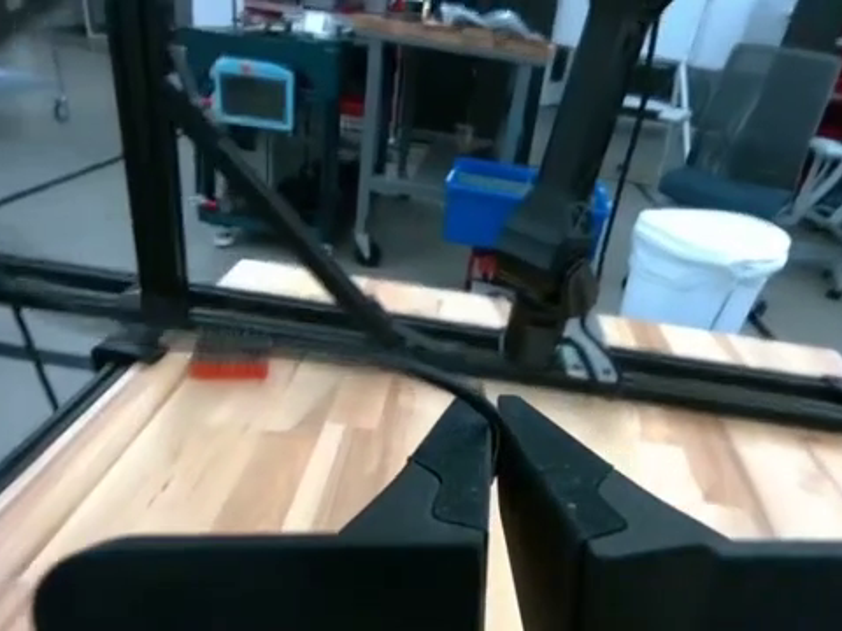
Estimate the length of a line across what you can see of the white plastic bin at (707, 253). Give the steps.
Physical size ≈ 38.1 cm
Edges: (630, 257), (769, 278)
Size in the image = √((769 − 630)² + (278 − 257)²) = 141 px
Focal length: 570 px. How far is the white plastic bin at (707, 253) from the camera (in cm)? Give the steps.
Distance = focal length × physical size / size in the image = 570 × 38.1 / 141 = 154.0 cm
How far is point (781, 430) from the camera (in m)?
0.539
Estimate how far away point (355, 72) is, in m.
2.358
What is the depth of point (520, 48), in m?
2.010
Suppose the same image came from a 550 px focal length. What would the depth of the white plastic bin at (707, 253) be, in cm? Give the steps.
Distance = focal length × physical size / size in the image = 550 × 38.1 / 141 = 148.6 cm
